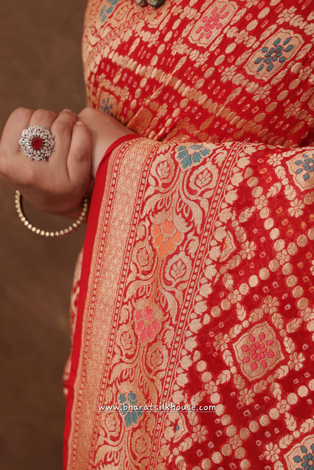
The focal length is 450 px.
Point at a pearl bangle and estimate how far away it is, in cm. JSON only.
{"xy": [50, 233], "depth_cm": 43.2}
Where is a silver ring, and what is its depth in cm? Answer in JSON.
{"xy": [37, 143], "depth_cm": 37.4}
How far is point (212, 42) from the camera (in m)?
0.356
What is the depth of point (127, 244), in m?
0.364
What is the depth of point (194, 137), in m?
0.386
